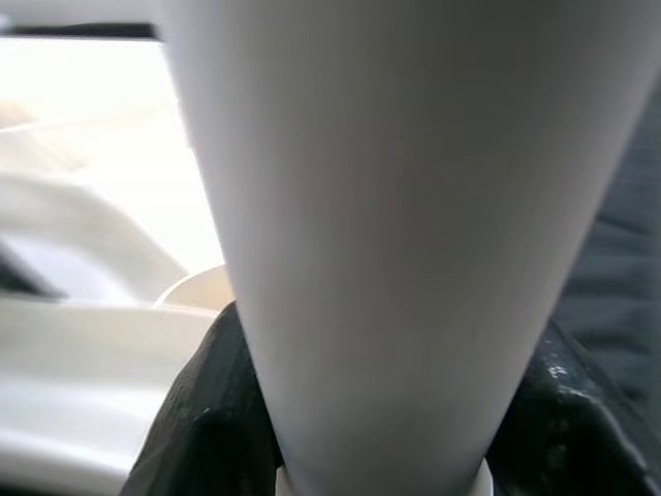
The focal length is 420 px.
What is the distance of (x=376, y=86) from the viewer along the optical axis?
5.0 cm

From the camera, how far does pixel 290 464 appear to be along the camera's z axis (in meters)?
0.066

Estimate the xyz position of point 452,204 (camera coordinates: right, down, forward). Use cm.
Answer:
(1.7, -0.6, 5.6)

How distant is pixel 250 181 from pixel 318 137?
1.2cm

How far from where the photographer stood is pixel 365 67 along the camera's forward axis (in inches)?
1.91

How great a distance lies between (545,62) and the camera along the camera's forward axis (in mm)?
48

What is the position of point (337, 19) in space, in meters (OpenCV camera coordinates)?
(0.001, -0.024, 0.043)

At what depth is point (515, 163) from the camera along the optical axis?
5.5cm

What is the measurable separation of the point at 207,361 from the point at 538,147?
2.22 inches

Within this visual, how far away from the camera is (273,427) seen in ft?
0.208

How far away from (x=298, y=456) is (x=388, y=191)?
43mm

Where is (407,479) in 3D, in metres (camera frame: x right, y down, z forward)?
(0.011, 0.035, 0.060)

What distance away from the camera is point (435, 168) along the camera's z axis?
0.054 m

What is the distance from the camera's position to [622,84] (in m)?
0.051

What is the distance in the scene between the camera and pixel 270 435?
0.204ft
